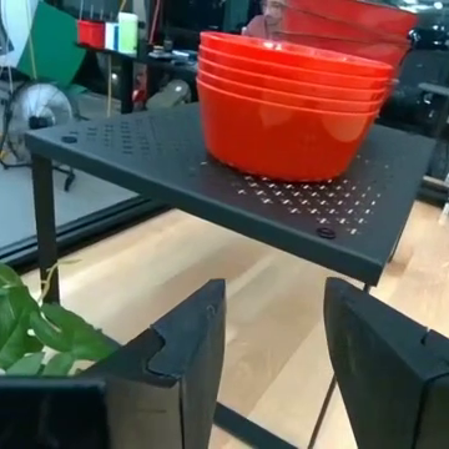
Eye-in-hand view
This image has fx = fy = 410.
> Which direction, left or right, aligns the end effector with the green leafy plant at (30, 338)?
left
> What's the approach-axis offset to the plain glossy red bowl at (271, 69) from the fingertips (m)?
roughly 0.128 metres
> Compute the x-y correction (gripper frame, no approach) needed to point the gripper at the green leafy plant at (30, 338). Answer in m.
0.116 metres left, 0.065 metres down
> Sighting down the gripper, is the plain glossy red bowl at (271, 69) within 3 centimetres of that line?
nope
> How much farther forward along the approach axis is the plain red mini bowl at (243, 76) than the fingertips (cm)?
roughly 12.9 centimetres
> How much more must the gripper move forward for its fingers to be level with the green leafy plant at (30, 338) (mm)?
roughly 74 millimetres
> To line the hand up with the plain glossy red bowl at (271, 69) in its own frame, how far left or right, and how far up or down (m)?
0.005 metres right, 0.062 metres up
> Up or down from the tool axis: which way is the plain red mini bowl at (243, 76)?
up
